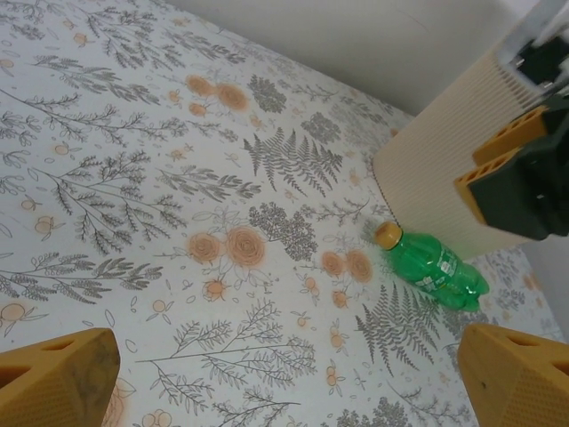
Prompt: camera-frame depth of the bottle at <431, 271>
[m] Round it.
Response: approximately 0.40m

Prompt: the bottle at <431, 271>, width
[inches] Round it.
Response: approximately 2in

